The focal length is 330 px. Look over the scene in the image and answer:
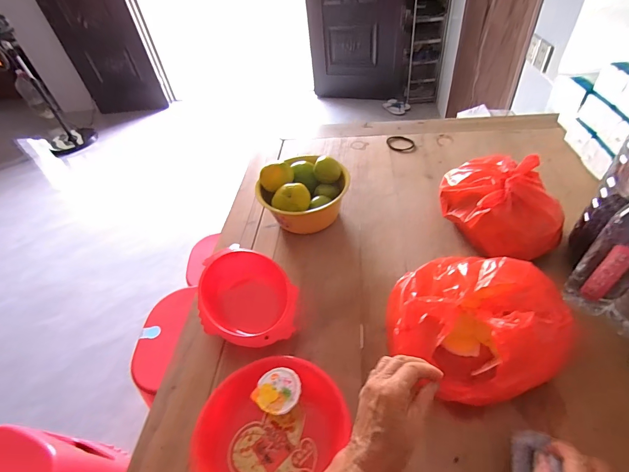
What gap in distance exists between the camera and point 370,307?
1.787 feet

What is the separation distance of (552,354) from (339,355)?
27.6cm

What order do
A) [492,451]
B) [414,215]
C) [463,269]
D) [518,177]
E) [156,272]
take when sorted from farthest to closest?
[156,272] → [414,215] → [518,177] → [463,269] → [492,451]

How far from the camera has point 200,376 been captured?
0.503 metres

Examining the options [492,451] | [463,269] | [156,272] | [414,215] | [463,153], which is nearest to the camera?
[492,451]

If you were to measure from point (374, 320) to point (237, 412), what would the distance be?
23.8 centimetres

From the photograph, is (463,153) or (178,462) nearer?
(178,462)

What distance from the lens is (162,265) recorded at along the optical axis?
1.913 meters

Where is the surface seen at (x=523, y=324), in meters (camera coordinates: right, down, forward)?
(0.241, 0.103, 0.384)

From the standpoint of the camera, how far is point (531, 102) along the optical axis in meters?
1.326

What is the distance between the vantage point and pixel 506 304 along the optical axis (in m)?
0.463

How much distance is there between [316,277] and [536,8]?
1376 mm

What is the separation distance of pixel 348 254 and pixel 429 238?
0.154 m

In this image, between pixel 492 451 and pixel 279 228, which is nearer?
pixel 492 451

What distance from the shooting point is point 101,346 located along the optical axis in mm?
1423

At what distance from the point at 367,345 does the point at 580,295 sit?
320 mm

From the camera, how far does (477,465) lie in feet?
1.254

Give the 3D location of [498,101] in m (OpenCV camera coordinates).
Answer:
(0.849, -0.621, 1.531)

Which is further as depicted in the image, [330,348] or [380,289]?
[380,289]

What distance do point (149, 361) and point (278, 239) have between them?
0.435 meters

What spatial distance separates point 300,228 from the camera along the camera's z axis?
651 millimetres

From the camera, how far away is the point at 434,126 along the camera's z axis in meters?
0.906

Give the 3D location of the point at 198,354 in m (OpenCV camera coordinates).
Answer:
(-0.183, 0.187, 0.525)
